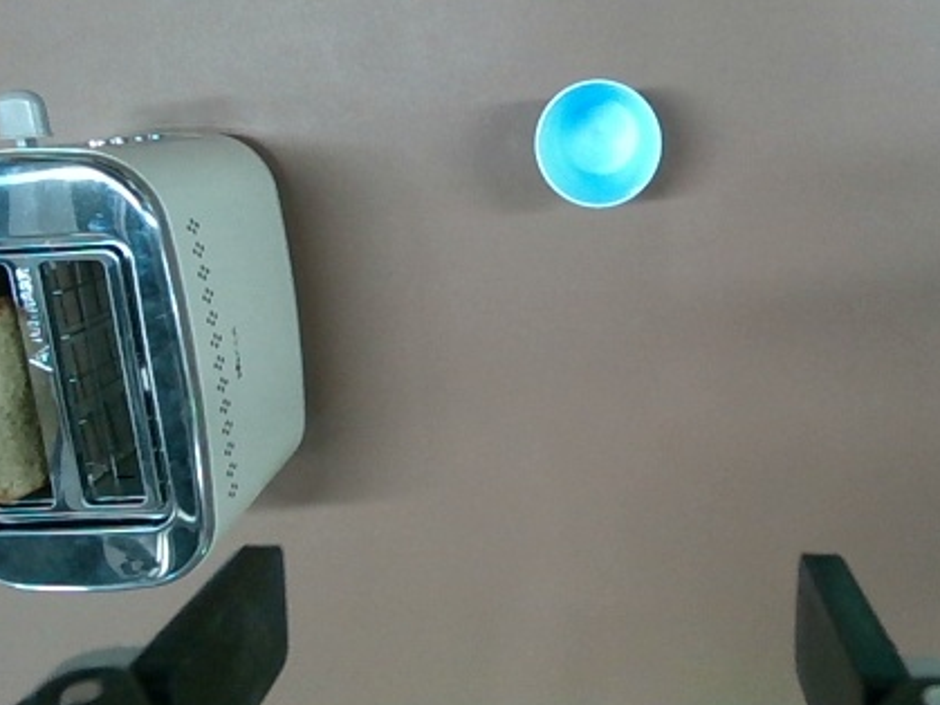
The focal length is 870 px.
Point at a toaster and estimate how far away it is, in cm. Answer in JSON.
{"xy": [137, 252], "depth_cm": 44.8}
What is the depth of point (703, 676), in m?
0.70
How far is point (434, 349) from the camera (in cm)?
64.6
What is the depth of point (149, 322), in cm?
45.7
